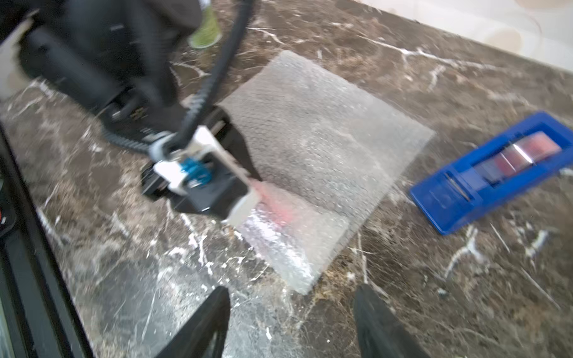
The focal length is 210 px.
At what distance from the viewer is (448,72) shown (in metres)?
0.353

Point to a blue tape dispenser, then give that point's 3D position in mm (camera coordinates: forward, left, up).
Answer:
(500, 171), at (209, -217, 7)

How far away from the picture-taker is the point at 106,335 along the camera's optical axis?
24.3cm

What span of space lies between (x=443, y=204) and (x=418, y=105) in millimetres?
182

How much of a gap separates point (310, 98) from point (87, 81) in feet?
0.945

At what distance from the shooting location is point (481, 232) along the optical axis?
0.241 metres

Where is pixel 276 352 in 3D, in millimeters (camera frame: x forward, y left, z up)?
(217, 10, -163)

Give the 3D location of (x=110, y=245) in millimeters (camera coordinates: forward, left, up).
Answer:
(289, 234, -83)

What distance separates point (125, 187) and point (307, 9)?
0.507m

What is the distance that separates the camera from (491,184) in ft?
0.683

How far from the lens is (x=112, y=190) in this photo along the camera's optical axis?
1.079 feet

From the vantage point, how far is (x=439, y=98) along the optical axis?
13.07 inches

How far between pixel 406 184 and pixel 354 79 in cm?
20.0

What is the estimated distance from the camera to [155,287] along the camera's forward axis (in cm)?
25.9

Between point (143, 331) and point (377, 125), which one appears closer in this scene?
point (143, 331)

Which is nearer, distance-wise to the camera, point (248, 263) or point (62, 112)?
point (248, 263)

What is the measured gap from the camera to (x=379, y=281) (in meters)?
0.232

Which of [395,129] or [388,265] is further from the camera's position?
[395,129]
